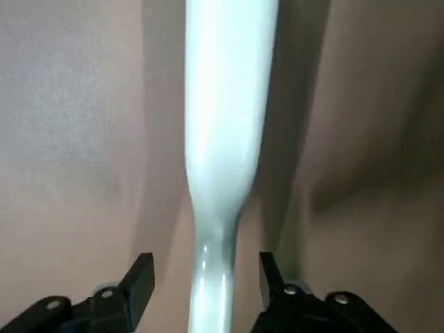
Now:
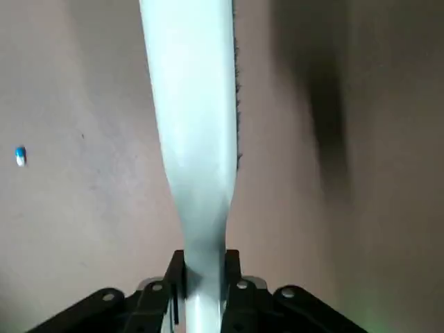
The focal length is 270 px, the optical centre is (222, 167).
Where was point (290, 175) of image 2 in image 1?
[316, 41]
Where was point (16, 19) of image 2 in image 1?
out of view
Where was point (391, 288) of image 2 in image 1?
[376, 298]
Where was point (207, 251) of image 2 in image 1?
moved
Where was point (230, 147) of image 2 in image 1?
moved
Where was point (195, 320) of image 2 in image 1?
moved
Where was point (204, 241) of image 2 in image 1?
moved
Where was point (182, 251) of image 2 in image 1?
on the gripper
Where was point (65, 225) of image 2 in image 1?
out of view
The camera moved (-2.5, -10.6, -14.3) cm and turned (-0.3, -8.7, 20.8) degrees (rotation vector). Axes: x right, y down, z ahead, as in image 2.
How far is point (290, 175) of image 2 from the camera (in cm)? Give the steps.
In image 1: (316, 41)
Lens distortion: small
With the camera's turn undone = (316, 41) rotated by (0.3, 8.7, -20.8) degrees = (308, -2)
Parallax in y = -2 − 175 = -177 px
Pixels from centre = -2 − 167 = -169 px
Depth = (focal length × move down − pixels from centre × move ahead) / parallax = (270 × (-10.6) − (-169) × (-14.3)) / (-177) = (-2862 − 2416.7) / (-177) = -5278.7 / (-177) = 29.8 cm
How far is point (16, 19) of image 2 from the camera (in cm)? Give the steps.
In image 1: out of view, so can't triangulate
Depth by eye ≈ 25.7 cm
